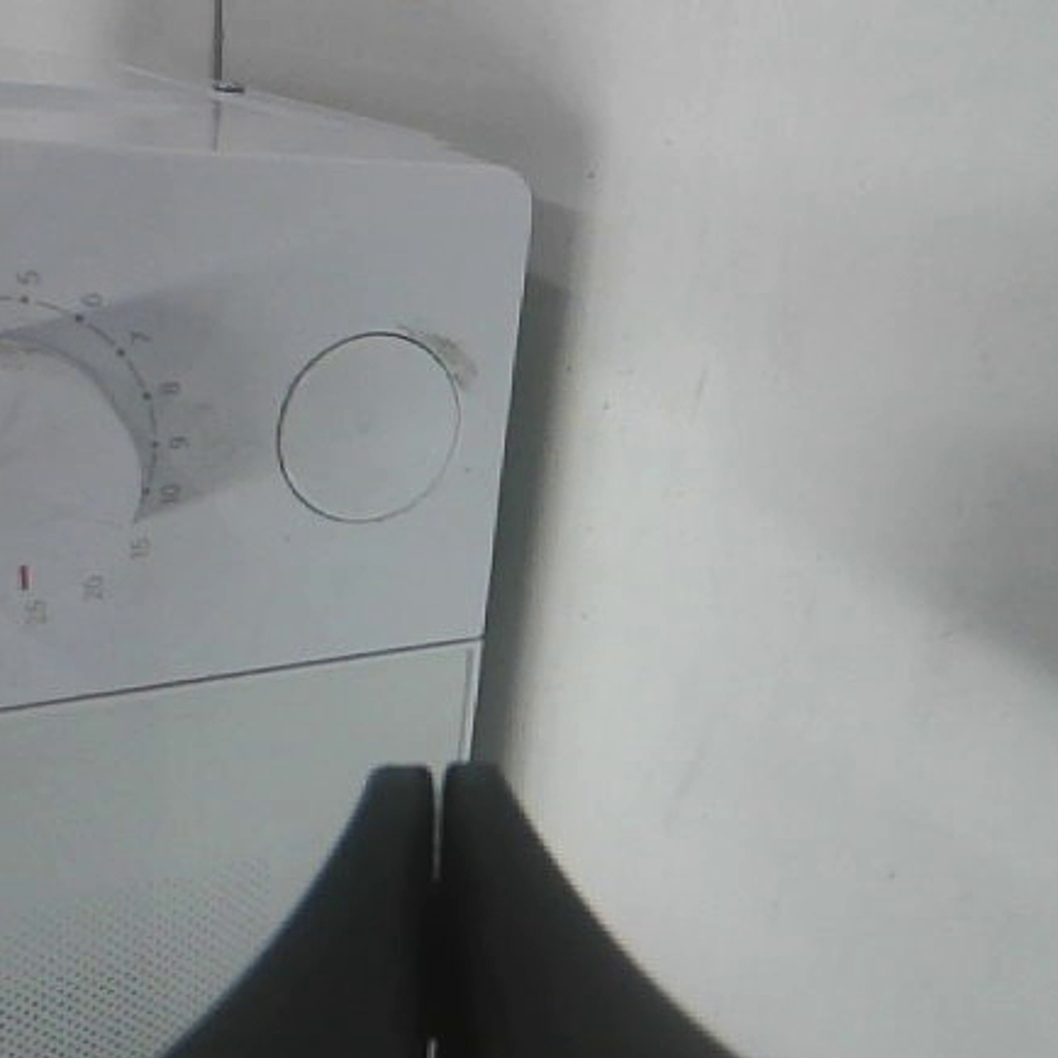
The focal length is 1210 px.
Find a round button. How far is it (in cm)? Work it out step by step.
Location: (366, 427)
Edge pixels: (369, 332), (369, 520)
Apparent span = 520 − 332 = 188 px
Actual span ≈ 3.5 cm
Depth = focal length × actual span ÷ apparent span = 1210 × 3.5 ÷ 188 = 22.5 cm
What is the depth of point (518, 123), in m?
0.25
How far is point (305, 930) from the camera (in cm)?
8.6
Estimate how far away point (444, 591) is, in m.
0.24
